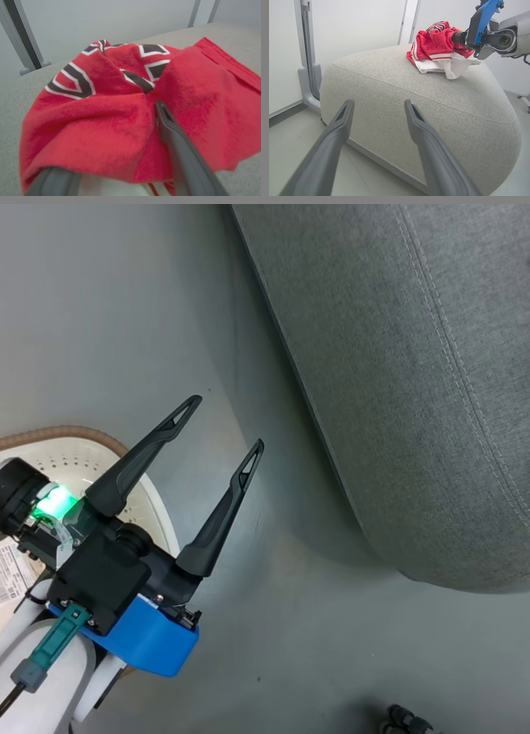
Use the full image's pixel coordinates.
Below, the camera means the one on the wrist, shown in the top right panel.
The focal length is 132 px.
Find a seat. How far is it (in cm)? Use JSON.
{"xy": [400, 103], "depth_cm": 29.9}
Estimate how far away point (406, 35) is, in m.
1.449
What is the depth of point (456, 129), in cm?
25.3
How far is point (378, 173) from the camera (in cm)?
46.0
